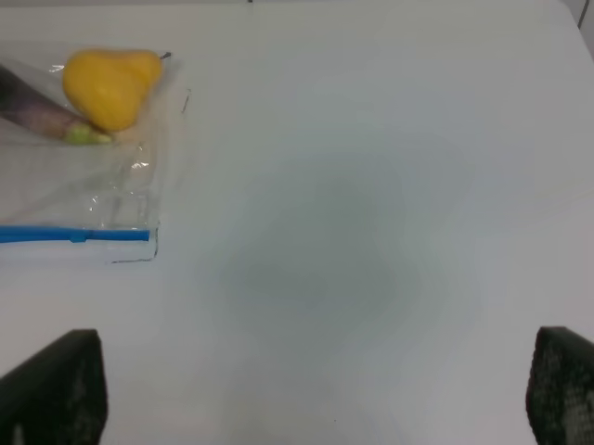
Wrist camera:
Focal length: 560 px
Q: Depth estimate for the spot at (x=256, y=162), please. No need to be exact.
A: 21 in
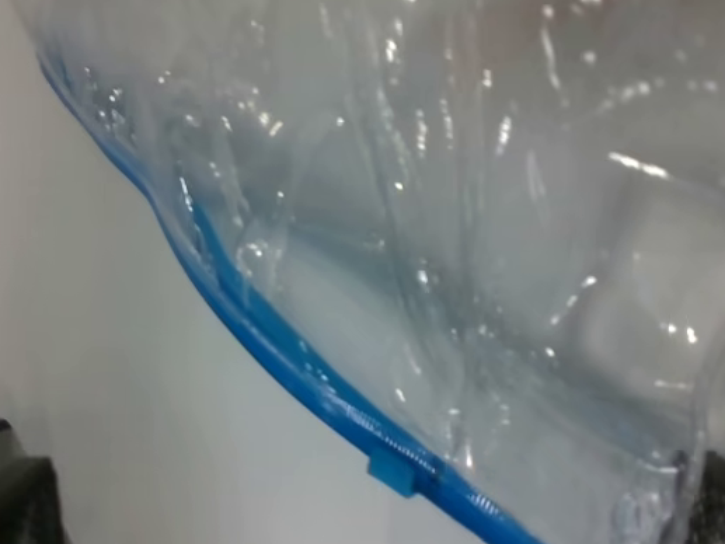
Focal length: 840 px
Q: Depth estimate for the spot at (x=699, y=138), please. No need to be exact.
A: 5 in
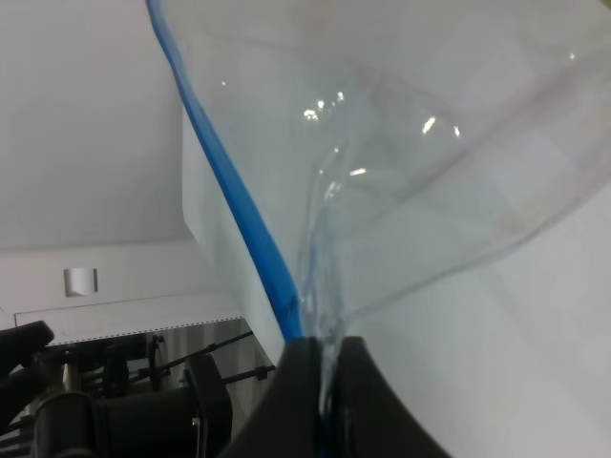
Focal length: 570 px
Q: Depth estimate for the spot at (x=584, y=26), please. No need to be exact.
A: 9 in
